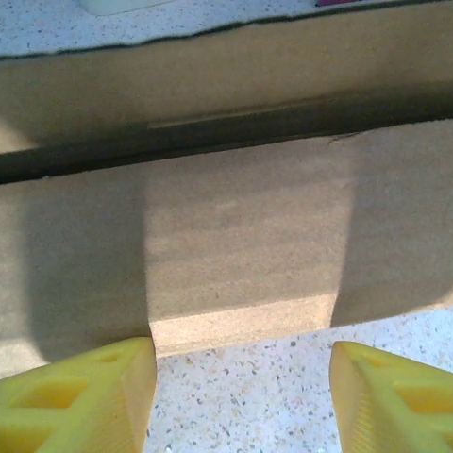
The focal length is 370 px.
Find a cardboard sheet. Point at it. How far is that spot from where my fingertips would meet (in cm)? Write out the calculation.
Where the fingertips would meet: pixel (242, 361), depth ≈ 9.3 cm
Cardboard sheet: pixel (251, 244), depth ≈ 8.6 cm
Ahead = object depth - fingertip depth = 8.6 - 9.3 = -0.7 cm
Right of the fingertips ≈ 0.2 cm
Down from the fingertips ≈ -3.0 cm
Total distance = √(ahead² + right² + down²) = √((-0.7)² + 0.2² + (-3.0)²) = 3.1 cm
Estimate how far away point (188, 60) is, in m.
0.074
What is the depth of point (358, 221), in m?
0.087
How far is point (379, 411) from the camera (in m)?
0.062
